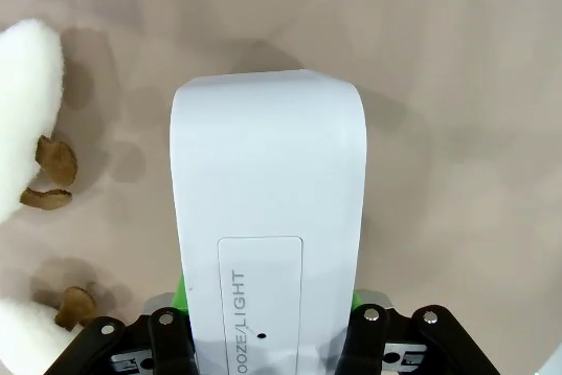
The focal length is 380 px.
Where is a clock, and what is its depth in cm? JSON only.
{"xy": [268, 222], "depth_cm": 8.6}
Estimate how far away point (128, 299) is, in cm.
18.9
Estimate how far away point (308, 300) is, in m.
0.093
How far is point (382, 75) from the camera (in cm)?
14.8
